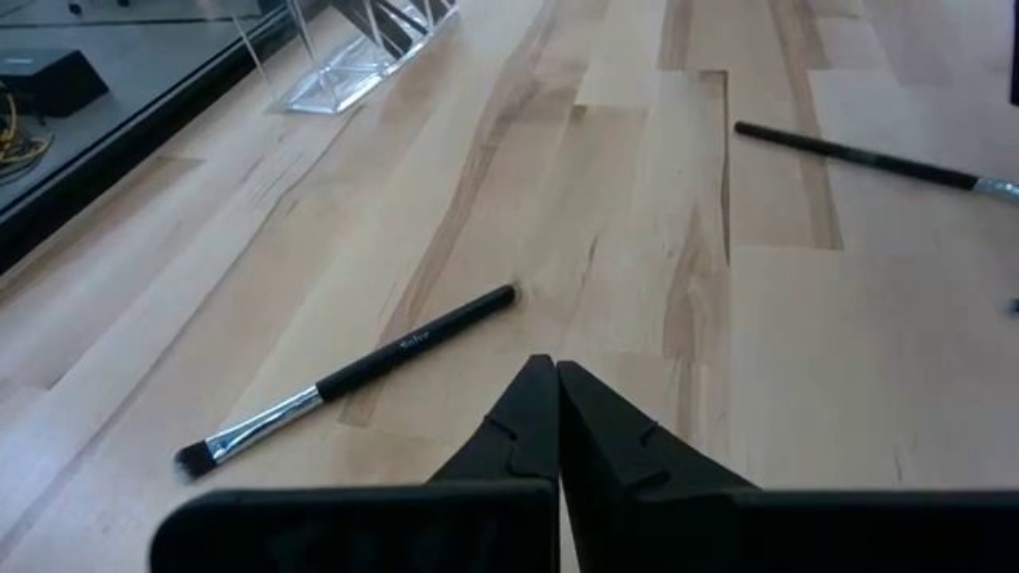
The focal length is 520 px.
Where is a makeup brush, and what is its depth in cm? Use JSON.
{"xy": [196, 460], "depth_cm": 17.5}
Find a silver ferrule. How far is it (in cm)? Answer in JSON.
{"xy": [234, 438], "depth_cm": 18.1}
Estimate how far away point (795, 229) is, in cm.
21.8
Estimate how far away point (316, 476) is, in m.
0.171
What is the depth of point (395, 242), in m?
0.246
